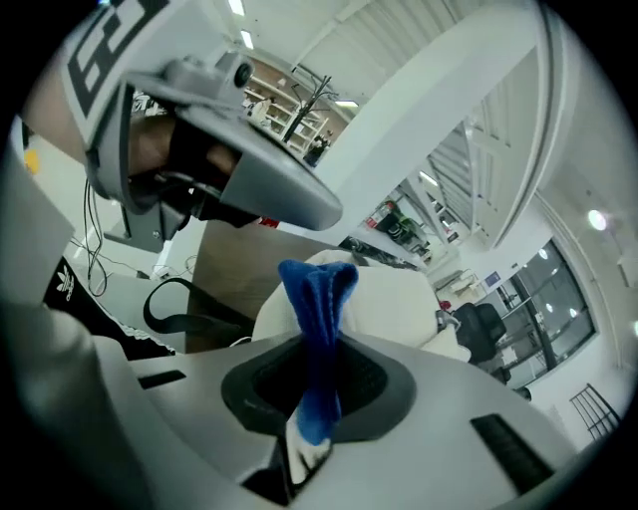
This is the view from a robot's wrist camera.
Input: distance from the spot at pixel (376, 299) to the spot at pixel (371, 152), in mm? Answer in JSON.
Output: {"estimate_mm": 441}
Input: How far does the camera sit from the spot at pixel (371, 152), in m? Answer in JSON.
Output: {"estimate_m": 0.400}
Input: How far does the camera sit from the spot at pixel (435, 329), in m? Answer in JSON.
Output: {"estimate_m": 0.194}
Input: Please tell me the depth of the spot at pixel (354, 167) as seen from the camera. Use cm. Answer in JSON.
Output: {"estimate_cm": 43.4}
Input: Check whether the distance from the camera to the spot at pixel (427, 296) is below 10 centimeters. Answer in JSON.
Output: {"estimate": false}
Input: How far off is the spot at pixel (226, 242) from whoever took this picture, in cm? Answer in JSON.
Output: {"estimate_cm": 25.2}
